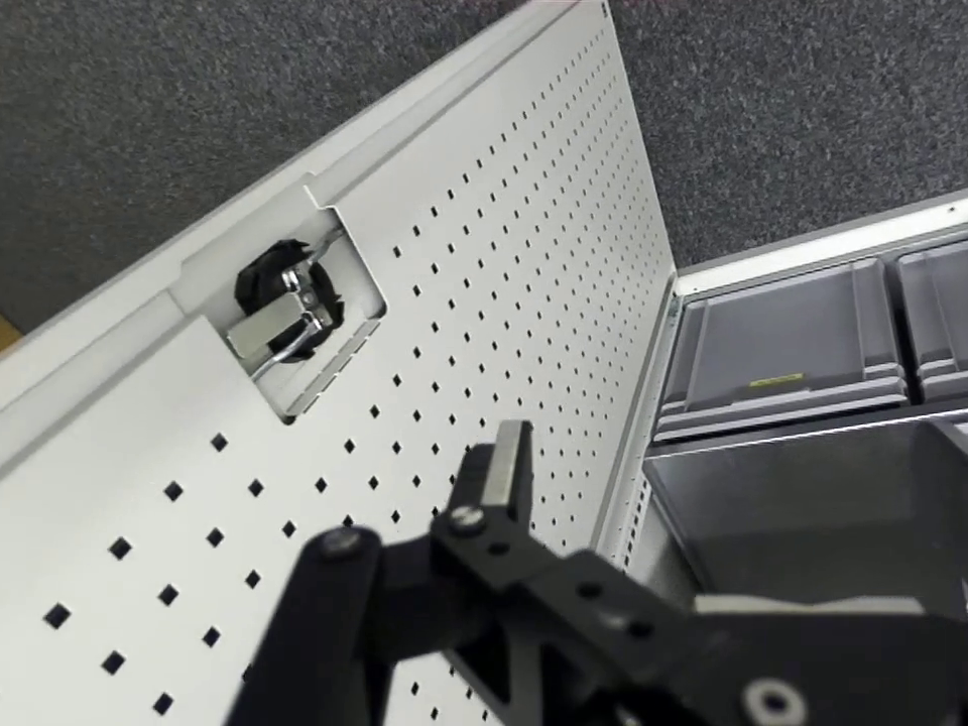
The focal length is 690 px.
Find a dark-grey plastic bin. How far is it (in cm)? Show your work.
Pixel: (785, 344)
Edges: (672, 365), (893, 329)
Span in the image = sqrt((893 - 672)^2 + (365 - 329)^2) = 224 px
Physical span ≈ 38.9 cm
Depth = focal length * physical span / span in the image = 690 * 38.9 / 224 = 119.8 cm
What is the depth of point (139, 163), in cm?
174.3
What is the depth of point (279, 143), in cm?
159.9
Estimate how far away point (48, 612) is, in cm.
30.9
